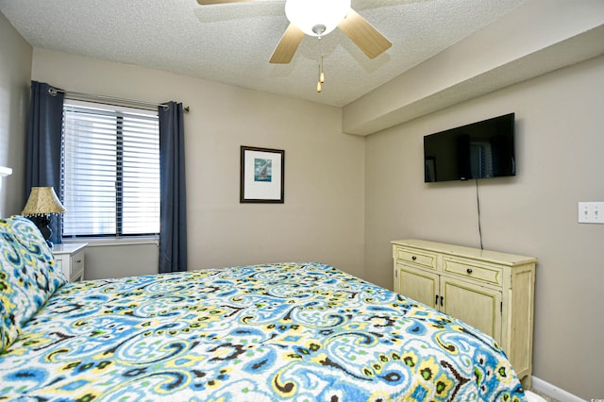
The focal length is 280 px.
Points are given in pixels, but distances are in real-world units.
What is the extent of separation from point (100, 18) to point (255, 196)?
1993 millimetres

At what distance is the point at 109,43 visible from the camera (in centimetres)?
233

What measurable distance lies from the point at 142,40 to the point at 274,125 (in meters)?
1.51

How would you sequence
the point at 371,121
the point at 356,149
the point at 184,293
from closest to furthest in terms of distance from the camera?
the point at 184,293
the point at 371,121
the point at 356,149

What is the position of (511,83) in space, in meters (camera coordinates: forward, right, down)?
(2.20, 1.65, -0.93)

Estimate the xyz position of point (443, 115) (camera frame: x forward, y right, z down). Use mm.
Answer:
(2799, 1412, -855)

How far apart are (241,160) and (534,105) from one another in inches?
105

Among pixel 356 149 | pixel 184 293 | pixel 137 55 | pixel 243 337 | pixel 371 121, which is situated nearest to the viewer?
pixel 243 337

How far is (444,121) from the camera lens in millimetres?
2789

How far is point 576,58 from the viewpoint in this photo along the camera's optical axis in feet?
5.97

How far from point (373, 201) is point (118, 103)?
305 cm

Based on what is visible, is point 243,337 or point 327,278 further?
point 327,278

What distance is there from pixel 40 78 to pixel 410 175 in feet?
12.0

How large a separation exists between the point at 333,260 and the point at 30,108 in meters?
3.40

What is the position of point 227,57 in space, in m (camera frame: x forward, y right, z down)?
(2.53, -0.67, -1.30)

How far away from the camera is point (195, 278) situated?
189 cm

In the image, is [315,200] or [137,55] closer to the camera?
[137,55]

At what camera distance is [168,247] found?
8.96 ft

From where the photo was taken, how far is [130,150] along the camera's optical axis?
108 inches

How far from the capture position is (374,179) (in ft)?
12.3

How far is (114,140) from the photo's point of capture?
2.71 meters

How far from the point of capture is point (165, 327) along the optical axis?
1.11 metres

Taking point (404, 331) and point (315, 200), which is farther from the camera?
point (315, 200)
